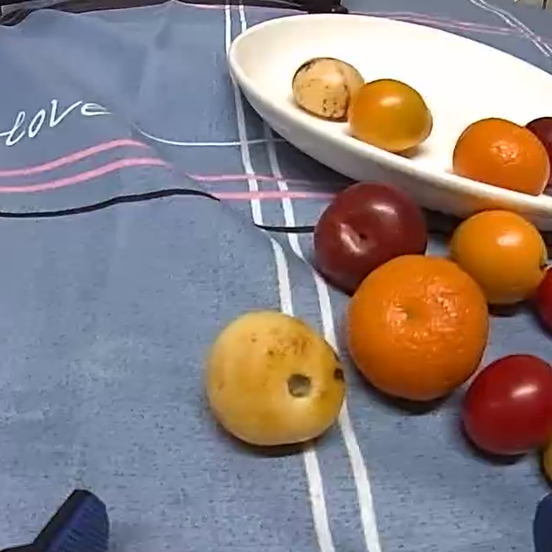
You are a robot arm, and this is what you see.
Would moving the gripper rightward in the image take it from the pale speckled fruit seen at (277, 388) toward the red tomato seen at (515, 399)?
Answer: yes
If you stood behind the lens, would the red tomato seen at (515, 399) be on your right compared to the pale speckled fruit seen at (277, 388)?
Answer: yes
